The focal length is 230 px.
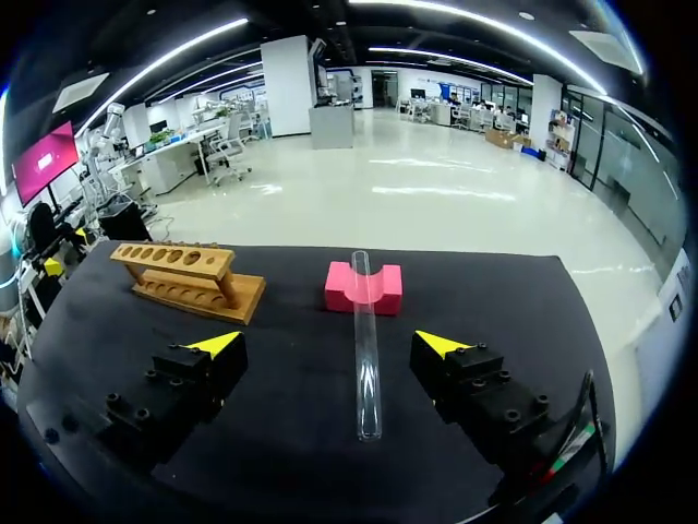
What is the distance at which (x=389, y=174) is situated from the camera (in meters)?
2.621

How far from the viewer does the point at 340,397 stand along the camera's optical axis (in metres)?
0.178

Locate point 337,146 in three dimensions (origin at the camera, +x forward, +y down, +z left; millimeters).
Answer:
(3494, -1759, -40)

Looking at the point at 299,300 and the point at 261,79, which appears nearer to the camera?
the point at 299,300

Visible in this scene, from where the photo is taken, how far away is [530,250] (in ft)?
4.822

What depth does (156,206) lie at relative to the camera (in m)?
2.359

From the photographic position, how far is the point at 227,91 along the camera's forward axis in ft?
15.253

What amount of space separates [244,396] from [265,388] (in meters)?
0.023

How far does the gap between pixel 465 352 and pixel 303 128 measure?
5166mm

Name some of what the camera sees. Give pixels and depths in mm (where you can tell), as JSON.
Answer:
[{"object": "pink holder", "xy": [387, 296], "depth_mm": 228}, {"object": "clear test tube", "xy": [364, 349]}]

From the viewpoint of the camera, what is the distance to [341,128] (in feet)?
10.806

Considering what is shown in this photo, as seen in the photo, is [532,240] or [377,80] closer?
[532,240]

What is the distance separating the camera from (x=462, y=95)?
4764mm

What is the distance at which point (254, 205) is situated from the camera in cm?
218.1

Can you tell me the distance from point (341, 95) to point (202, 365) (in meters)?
6.309

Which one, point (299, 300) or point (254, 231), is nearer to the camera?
point (299, 300)

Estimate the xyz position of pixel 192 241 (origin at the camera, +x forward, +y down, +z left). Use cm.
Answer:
(175.8, -11.1, 125.7)

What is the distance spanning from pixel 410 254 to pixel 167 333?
351mm
